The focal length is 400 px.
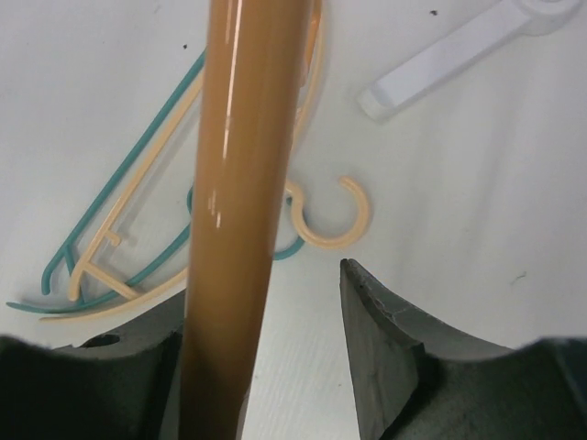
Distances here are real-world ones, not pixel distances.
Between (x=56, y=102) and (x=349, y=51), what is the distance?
0.969 ft

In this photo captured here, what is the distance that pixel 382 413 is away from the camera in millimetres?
82

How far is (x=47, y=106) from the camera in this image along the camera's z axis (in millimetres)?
396

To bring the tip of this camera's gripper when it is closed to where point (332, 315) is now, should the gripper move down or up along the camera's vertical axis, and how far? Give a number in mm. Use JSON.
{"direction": "down", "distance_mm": 64}

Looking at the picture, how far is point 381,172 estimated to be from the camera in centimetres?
35.0

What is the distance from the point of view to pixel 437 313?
0.33m

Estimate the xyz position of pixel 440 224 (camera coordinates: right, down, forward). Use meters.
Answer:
(0.125, 0.004, 0.338)

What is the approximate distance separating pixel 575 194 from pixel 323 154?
21.4cm

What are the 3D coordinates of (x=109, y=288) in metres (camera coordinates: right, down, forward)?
(-0.168, 0.063, 0.360)

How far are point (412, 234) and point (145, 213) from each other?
24.2 cm

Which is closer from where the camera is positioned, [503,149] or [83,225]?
[503,149]

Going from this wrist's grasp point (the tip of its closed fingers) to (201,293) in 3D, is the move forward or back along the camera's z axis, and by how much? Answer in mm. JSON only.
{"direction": "back", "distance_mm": 65}

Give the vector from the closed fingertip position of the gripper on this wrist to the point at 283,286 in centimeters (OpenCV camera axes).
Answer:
(-0.6, 4.0, 19.5)

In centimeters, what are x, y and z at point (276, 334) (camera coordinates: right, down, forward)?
(-1.4, 9.8, 33.9)

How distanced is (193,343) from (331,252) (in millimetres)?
267

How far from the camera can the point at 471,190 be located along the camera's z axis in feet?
1.11

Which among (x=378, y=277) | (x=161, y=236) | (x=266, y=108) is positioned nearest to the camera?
(x=266, y=108)

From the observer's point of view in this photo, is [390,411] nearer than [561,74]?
Yes

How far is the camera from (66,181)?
0.38m

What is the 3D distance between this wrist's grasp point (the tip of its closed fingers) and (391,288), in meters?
0.21

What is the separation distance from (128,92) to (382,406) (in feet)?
1.29

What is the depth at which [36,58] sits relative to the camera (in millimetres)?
406

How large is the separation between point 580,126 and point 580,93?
3.0 cm

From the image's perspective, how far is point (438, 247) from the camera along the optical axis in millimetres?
335

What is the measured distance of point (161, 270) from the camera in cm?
35.7

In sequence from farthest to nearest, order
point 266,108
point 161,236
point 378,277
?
1. point 161,236
2. point 378,277
3. point 266,108

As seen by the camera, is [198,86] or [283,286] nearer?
[283,286]
